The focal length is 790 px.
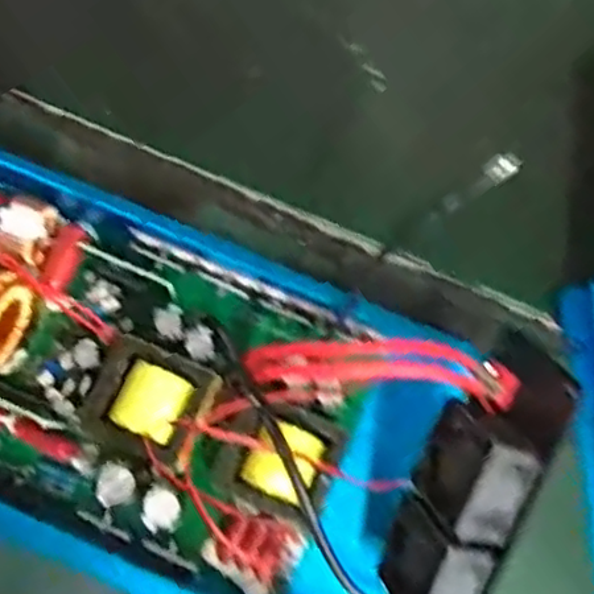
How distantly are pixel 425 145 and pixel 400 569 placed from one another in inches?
10.44

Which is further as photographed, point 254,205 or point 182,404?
point 254,205

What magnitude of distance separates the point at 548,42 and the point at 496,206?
0.324 feet

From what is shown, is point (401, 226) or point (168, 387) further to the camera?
point (401, 226)

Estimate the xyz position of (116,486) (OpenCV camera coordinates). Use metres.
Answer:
(-0.071, 0.075, 0.306)

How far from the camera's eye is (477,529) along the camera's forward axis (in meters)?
0.28

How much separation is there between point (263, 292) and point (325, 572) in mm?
126

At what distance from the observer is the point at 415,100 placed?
0.46 m

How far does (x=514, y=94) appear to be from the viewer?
1.555 feet

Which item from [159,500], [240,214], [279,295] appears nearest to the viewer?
[159,500]

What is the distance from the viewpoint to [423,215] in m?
0.51

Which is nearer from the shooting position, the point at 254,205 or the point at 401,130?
the point at 254,205

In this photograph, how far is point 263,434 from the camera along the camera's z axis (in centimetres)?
32.1

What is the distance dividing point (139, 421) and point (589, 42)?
33.2 cm

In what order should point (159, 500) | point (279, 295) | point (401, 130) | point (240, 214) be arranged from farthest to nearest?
1. point (401, 130)
2. point (240, 214)
3. point (279, 295)
4. point (159, 500)

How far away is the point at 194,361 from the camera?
1.100ft

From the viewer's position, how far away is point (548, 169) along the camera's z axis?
1.637 ft

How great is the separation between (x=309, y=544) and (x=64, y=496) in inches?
4.37

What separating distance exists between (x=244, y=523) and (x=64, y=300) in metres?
0.13

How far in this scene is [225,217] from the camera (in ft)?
1.28

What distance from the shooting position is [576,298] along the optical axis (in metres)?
0.39

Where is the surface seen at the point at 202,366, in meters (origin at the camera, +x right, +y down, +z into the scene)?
(-0.041, 0.030, 0.336)

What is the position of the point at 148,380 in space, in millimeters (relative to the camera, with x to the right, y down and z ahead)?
(-62, 35, 327)
